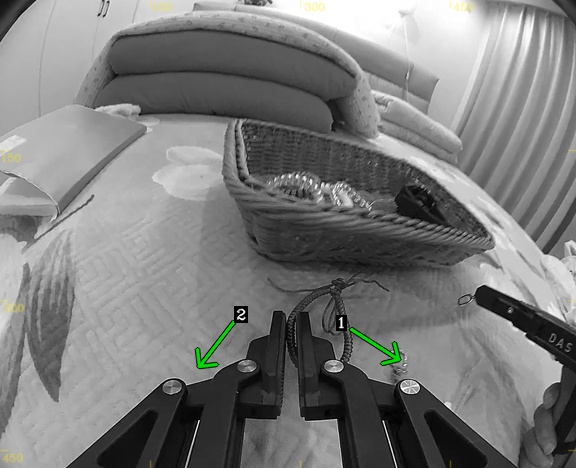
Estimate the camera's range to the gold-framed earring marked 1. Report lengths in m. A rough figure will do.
roughly 0.13 metres
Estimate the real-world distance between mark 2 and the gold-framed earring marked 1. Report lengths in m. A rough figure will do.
roughly 0.12 metres
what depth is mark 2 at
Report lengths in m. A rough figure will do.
roughly 0.11 metres
